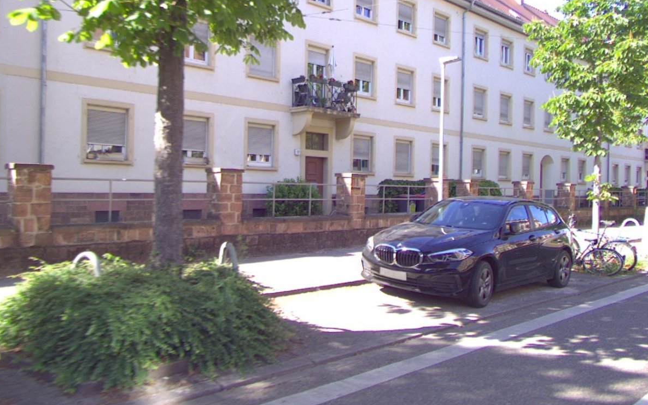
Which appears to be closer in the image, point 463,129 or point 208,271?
point 208,271

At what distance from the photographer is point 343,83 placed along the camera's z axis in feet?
67.3

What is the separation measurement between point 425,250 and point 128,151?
10515mm

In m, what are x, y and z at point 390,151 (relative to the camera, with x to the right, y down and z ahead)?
(2.77, -2.08, 23.31)

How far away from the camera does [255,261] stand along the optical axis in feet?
31.8

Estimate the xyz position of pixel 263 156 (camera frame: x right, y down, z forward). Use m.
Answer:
(-2.41, -1.74, 21.39)

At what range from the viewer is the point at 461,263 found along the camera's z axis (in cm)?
729

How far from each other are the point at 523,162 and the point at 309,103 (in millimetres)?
17264

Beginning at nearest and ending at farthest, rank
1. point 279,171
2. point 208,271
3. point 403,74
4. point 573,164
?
point 208,271
point 279,171
point 403,74
point 573,164

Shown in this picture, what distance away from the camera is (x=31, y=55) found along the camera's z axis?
13.1 meters

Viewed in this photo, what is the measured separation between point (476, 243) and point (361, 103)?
1509 cm

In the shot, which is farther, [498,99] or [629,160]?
[629,160]

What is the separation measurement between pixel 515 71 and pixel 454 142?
7310mm

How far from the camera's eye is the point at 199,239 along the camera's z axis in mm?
9782

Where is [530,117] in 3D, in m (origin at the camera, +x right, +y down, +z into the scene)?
(11.90, -4.76, 32.62)

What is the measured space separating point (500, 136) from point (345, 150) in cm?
1208

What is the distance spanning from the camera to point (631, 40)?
35.8 feet

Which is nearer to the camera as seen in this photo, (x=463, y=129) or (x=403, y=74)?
(x=403, y=74)

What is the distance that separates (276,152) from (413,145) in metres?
8.00

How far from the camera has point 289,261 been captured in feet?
32.3

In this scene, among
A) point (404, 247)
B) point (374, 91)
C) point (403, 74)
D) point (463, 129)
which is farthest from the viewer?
point (463, 129)

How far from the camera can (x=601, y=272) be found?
10.9 meters

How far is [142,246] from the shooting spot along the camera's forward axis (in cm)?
900
